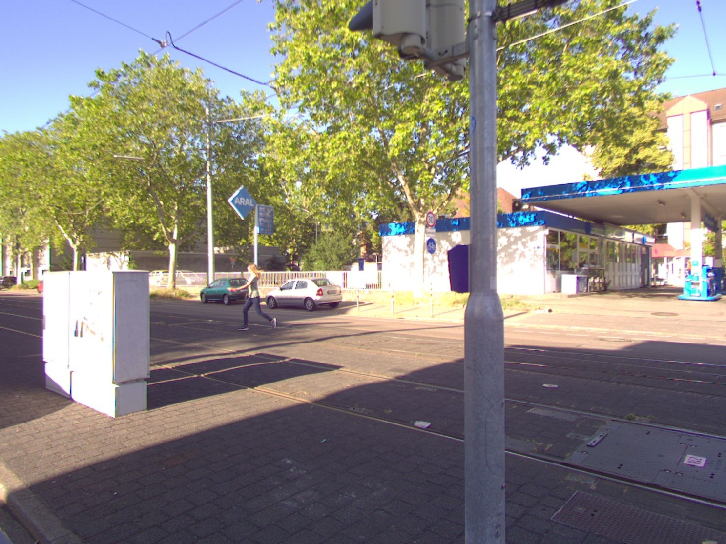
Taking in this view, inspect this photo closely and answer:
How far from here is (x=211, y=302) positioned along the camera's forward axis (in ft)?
88.4

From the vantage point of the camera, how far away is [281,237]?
51.7m

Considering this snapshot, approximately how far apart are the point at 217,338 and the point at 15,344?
3.99 meters

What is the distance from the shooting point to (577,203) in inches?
940

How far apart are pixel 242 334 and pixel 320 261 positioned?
2173cm

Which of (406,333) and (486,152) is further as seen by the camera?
(406,333)

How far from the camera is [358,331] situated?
11.7 metres

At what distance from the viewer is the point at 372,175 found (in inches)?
933

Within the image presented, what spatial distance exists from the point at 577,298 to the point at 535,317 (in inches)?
272

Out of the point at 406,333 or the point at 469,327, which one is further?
the point at 469,327

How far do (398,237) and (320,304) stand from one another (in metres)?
8.89

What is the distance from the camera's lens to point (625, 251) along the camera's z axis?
34.8 m

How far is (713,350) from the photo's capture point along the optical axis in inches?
354

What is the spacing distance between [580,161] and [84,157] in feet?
182

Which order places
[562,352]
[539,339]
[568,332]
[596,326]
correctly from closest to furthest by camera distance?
[562,352] → [539,339] → [568,332] → [596,326]

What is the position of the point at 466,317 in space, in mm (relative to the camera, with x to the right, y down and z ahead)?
(3643, 1555, 17157)

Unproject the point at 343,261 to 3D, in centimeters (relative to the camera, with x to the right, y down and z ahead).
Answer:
(-128, -69, 3238)

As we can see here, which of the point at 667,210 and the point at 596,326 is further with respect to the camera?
the point at 667,210

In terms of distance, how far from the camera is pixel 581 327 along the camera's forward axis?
1417 cm

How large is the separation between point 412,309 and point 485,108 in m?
18.8

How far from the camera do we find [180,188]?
108 feet

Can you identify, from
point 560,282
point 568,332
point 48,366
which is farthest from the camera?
point 560,282

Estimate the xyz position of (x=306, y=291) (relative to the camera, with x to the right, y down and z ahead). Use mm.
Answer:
(-2483, 805, 21349)
